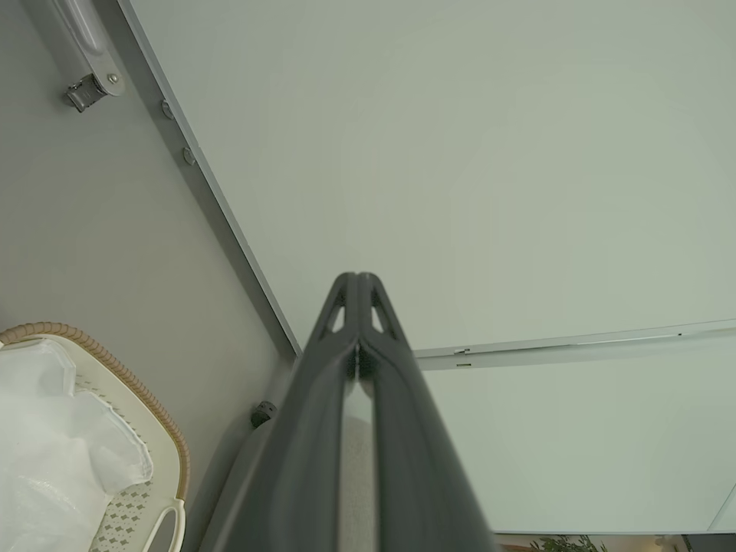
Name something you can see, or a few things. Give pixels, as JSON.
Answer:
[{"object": "basket", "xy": [109, 359]}]

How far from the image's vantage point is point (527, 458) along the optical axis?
1.082 meters

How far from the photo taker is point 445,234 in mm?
766

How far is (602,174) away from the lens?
654 mm

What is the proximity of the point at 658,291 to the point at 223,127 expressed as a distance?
0.892m

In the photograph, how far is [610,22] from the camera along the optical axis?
1.777ft

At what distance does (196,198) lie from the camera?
0.835 m

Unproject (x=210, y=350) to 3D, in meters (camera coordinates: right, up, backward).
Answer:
(-0.335, -0.159, -0.775)

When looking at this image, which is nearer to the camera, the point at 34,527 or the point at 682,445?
the point at 34,527

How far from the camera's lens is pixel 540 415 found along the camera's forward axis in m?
0.987

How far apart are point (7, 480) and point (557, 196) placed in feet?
2.842

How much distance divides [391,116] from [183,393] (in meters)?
0.630

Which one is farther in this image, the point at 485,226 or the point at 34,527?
the point at 485,226

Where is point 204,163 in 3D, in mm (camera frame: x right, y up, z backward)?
(-323, 223, -732)

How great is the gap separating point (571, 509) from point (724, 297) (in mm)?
848

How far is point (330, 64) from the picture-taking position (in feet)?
2.068

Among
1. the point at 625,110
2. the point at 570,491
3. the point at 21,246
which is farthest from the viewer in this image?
the point at 570,491

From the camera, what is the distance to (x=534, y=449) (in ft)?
3.466
